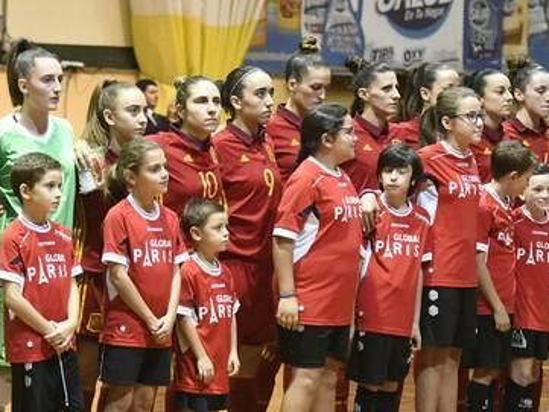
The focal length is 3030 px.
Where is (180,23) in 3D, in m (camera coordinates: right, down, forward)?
(-0.75, -1.45, 24.16)

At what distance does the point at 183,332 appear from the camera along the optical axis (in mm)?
11839

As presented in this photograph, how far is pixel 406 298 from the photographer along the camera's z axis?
40.7 ft

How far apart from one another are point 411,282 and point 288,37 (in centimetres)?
1360

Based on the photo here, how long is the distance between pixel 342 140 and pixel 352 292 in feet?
2.02

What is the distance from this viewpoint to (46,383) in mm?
11123

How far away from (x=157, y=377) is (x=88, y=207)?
0.88 m

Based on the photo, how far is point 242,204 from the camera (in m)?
12.6

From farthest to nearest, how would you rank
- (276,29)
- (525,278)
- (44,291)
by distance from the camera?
(276,29) → (525,278) → (44,291)

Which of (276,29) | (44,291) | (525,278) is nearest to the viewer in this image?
(44,291)

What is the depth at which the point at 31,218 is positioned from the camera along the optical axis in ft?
36.7

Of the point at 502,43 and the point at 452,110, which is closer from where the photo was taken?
the point at 452,110

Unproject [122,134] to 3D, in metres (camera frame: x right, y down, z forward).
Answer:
(-0.60, -0.28, 12.06)

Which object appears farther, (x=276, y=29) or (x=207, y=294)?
(x=276, y=29)

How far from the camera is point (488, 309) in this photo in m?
13.1

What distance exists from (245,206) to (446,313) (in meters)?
0.98

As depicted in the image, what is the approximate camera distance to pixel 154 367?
37.8 ft

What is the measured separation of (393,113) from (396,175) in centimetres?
105

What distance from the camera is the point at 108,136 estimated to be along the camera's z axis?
1222 cm

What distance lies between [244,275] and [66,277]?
1537 millimetres

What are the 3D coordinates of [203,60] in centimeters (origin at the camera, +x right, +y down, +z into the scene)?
(-57, -117, 2427)

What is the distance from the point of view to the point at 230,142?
41.6ft

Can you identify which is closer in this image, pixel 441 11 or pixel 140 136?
pixel 140 136
